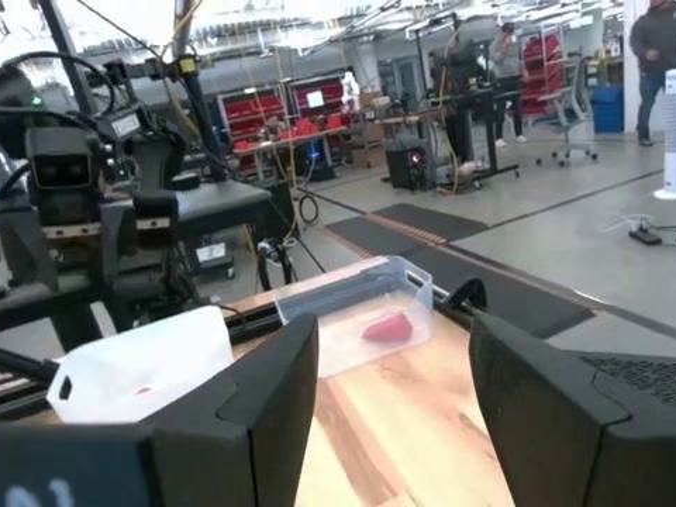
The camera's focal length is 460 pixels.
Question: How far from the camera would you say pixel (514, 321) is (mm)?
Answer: Close to 2238 millimetres.

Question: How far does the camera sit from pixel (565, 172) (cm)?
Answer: 480.2 centimetres.

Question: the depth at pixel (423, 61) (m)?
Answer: About 5.186 metres from the camera.

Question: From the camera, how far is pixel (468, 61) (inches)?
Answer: I'd estimate 179.2 inches.

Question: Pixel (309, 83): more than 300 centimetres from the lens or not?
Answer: yep

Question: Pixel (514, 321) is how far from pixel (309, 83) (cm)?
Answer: approx 396.1 centimetres

